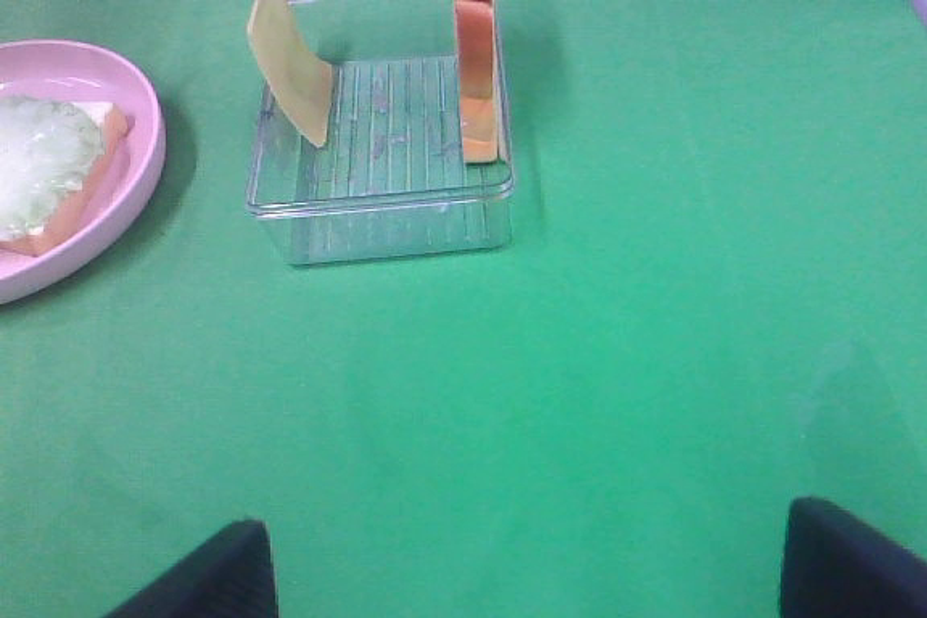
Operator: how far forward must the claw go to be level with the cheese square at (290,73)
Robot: 401 millimetres
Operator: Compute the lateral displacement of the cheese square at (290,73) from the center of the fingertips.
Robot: 123 millimetres to the left
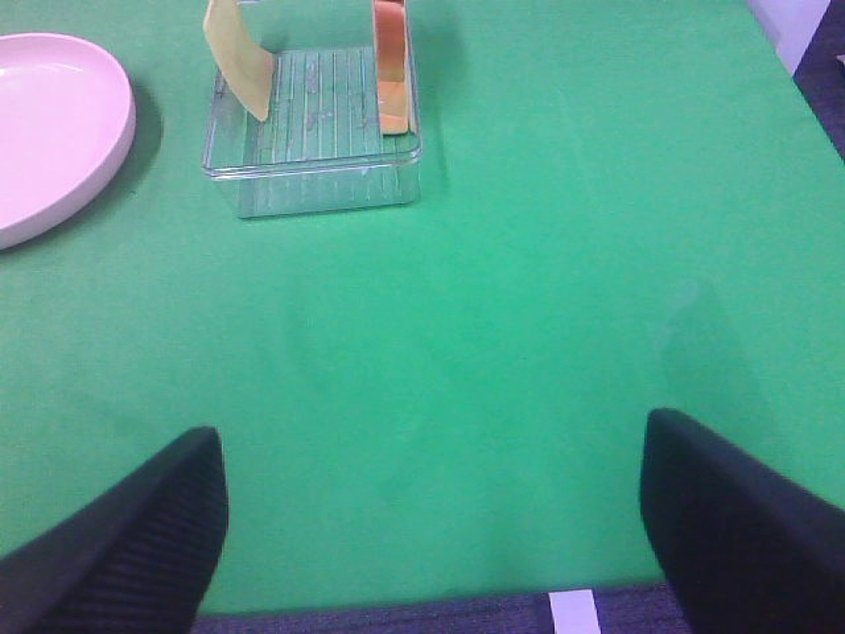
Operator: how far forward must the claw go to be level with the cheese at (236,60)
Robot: 397 millimetres
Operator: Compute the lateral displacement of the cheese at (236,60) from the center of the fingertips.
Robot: 123 millimetres to the left
